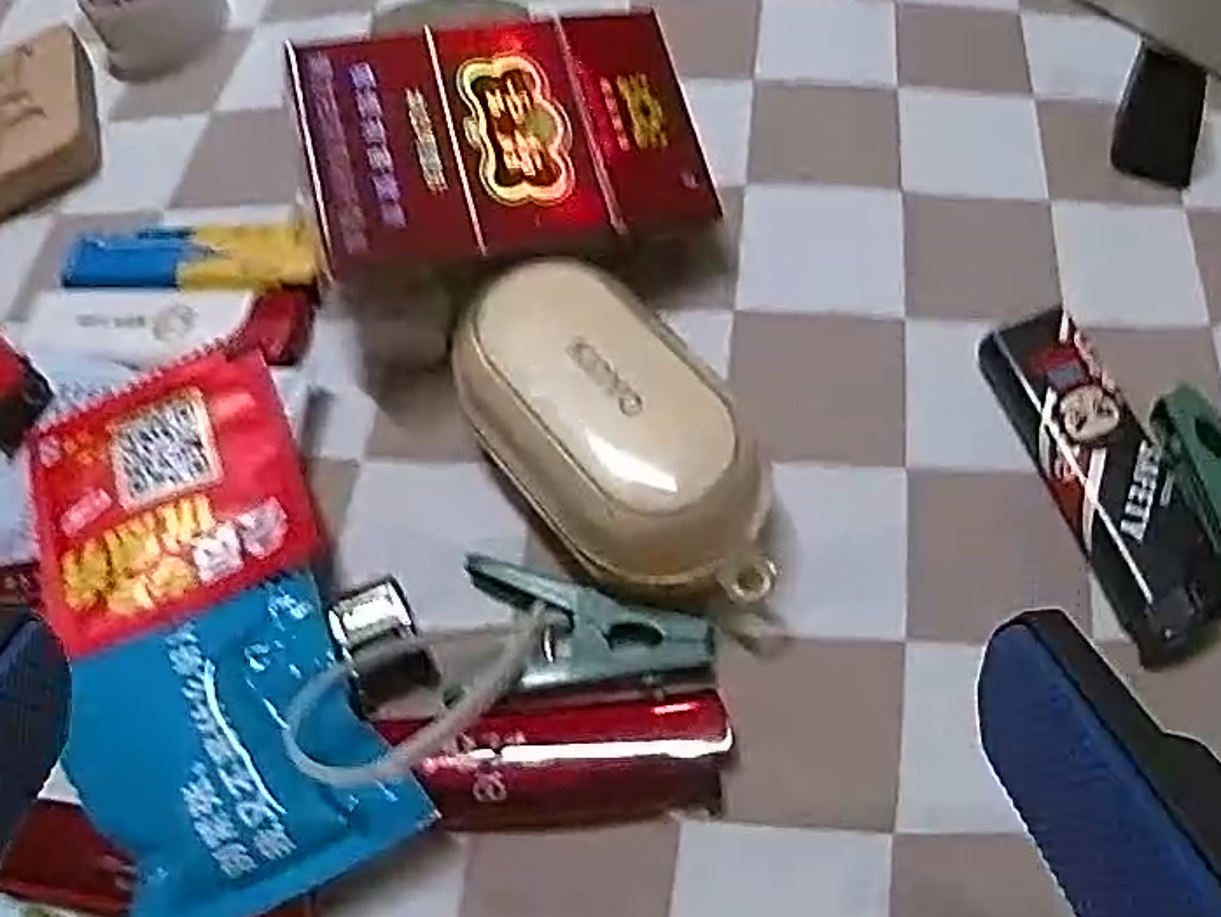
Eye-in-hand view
<question>Horizontal direction for moving the red box at pixel (x=495, y=137) to the red packet at pixel (x=165, y=492)? (left/right)
(A) left
(B) right</question>
<answer>(A) left</answer>
<question>Is the red packet at pixel (x=165, y=492) positioned on the right or on the left of the beige case at pixel (x=583, y=398), as seen in the image?
(A) left
(B) right</question>
<answer>(A) left</answer>
<question>Does the red box at pixel (x=495, y=137) appear to the left or to the right of the blue packet at pixel (x=174, y=753) in the frame?
(A) right
(B) left</question>
<answer>(A) right</answer>
<question>Determine whether the blue packet at pixel (x=174, y=753) is down or up from the red packet at pixel (x=165, y=492) in the image.
(A) up
(B) down</question>
<answer>(B) down</answer>
<question>Toward the beige case at pixel (x=583, y=398) in the image: is the blue packet at pixel (x=174, y=753) moved up or down?
(A) down
(B) up</question>
<answer>(B) up</answer>
<question>Looking from the red packet at pixel (x=165, y=492) in the image, is the red box at pixel (x=495, y=137) up or down?
(A) up
(B) down</question>
<answer>(A) up</answer>
